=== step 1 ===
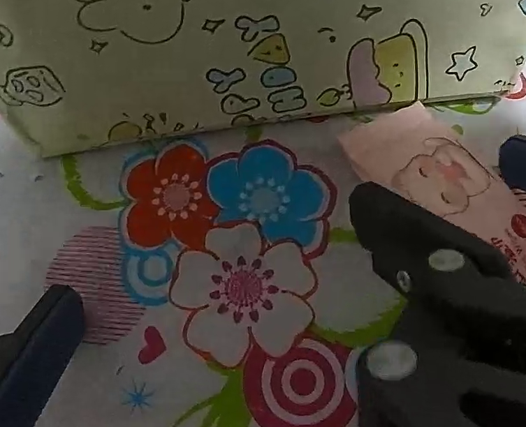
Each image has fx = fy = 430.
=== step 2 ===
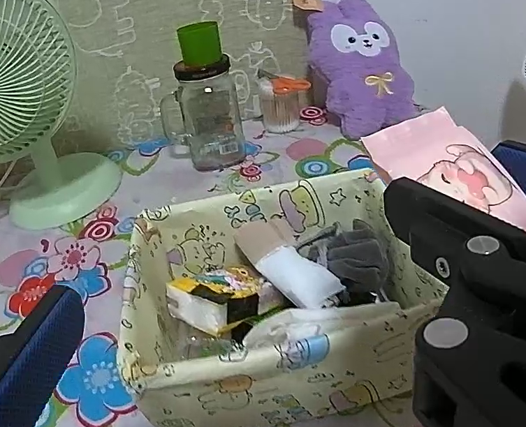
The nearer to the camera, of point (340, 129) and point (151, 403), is point (151, 403).
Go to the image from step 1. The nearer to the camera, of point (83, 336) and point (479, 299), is point (479, 299).
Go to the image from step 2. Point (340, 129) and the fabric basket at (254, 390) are 46.0 cm apart.
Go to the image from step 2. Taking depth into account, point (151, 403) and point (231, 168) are 38.5 cm apart.
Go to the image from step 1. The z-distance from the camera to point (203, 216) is 13.4 cm.
